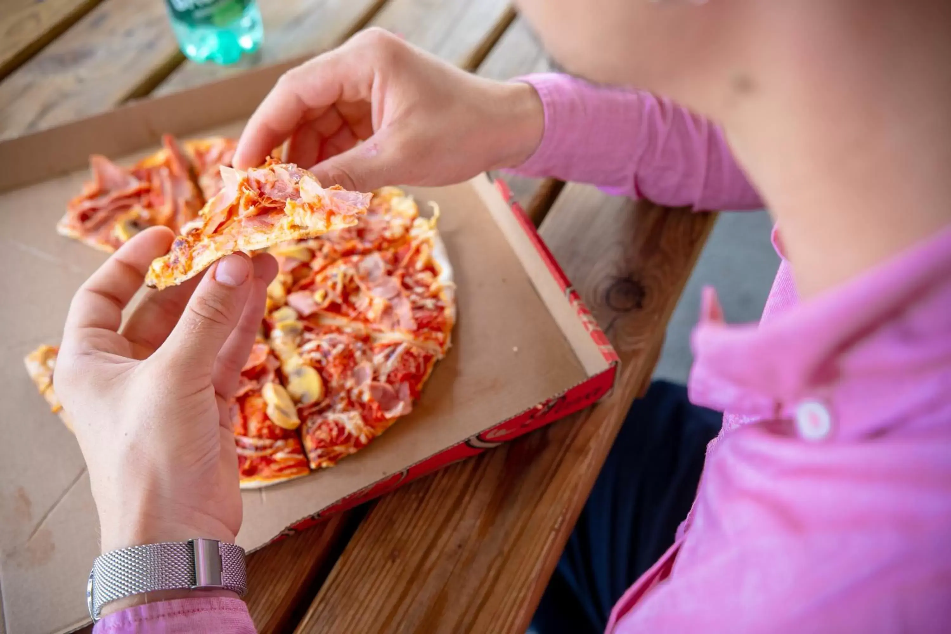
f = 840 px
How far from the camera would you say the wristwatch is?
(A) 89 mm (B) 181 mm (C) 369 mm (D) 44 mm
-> (C)
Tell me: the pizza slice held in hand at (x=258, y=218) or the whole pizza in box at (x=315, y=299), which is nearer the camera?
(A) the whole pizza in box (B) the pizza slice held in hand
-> (B)
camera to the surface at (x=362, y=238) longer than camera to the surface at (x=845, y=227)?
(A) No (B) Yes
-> (B)
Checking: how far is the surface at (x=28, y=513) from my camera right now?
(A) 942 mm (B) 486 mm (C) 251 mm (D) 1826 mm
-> (B)
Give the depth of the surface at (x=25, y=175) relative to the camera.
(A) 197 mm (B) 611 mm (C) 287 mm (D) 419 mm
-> (B)
